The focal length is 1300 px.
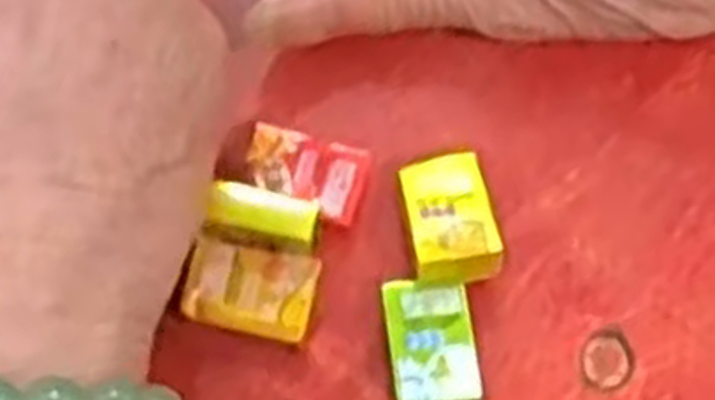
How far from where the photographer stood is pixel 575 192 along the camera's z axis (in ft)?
0.890

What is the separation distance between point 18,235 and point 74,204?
10mm

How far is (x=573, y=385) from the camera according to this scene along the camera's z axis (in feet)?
0.850

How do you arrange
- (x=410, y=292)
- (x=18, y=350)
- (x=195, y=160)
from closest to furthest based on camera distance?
(x=18, y=350), (x=195, y=160), (x=410, y=292)

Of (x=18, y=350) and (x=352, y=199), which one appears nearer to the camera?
(x=18, y=350)

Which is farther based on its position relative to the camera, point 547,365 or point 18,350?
point 547,365

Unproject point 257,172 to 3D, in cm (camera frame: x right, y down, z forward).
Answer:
(-2.0, -0.6, 26.2)

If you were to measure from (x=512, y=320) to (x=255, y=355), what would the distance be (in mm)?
52

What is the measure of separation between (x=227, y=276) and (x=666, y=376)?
0.089 metres

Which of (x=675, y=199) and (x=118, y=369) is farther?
(x=675, y=199)

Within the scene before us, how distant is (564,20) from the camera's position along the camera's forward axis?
10.37 inches

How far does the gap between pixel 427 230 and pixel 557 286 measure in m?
0.031

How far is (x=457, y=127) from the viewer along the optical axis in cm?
27.4

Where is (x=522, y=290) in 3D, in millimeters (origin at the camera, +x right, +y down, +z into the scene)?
(33, 18, 265)

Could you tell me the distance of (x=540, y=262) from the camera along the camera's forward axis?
26.7 centimetres

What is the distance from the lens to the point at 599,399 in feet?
0.849

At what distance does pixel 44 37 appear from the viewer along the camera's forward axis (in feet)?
0.690

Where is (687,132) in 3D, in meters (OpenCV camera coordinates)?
(0.069, -0.014, 0.276)

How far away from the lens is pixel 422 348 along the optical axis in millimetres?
252

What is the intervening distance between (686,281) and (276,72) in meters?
0.095

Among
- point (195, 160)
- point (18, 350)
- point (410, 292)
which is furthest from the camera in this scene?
point (410, 292)

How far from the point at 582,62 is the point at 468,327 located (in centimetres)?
6.6

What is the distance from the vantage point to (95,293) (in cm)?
20.2
